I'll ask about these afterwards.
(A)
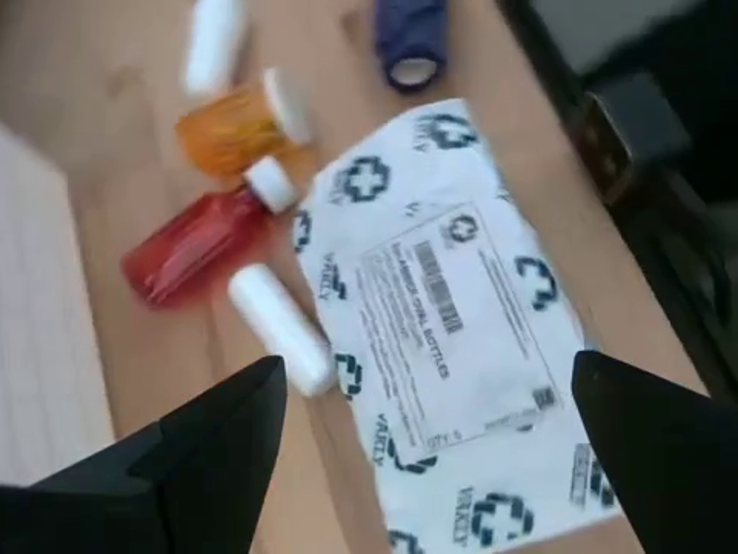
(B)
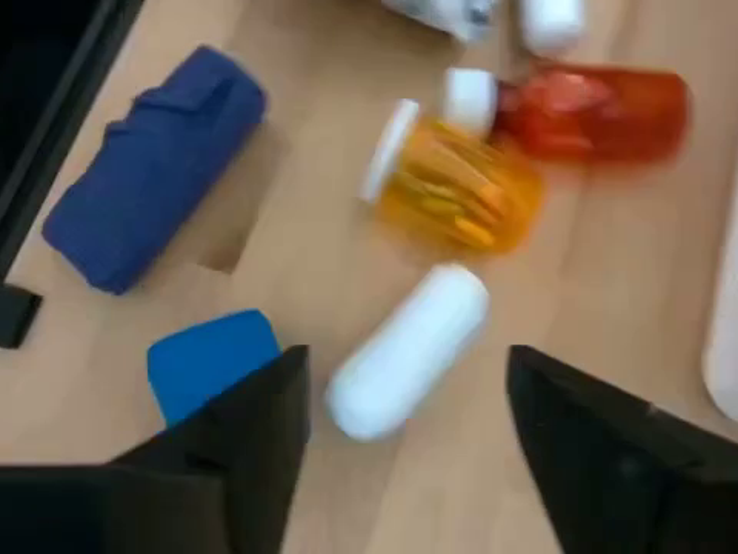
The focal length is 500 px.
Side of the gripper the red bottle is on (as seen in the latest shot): right
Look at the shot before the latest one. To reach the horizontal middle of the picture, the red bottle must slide right.
